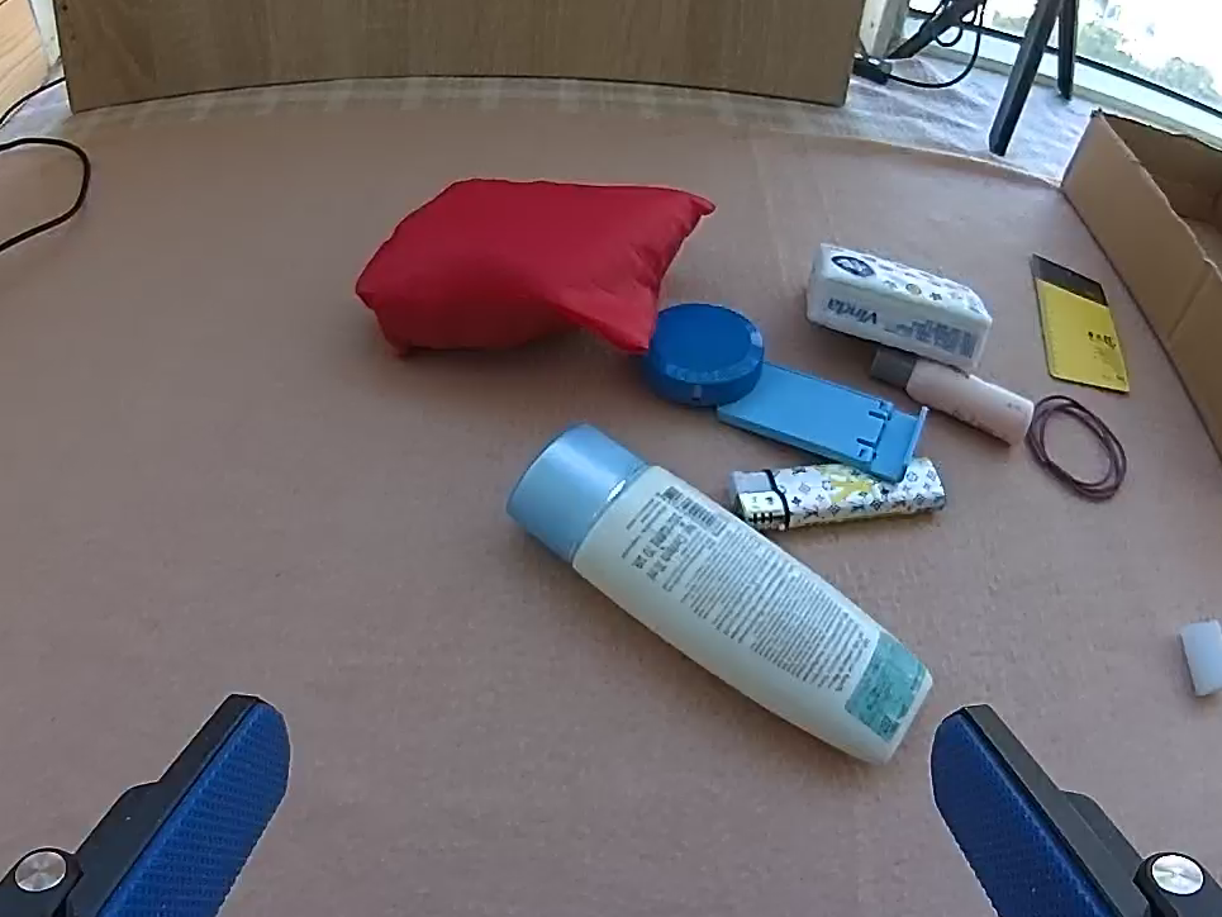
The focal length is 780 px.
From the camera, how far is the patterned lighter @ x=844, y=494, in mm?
Around 292 millimeters
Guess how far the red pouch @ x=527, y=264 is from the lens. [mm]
Around 289 millimeters
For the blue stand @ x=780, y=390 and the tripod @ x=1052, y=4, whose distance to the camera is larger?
The tripod
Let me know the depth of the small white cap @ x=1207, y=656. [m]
Around 0.249 meters
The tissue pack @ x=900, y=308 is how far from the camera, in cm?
Around 31.8 centimeters
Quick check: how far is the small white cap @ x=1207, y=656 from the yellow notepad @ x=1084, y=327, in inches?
Around 8.1 inches
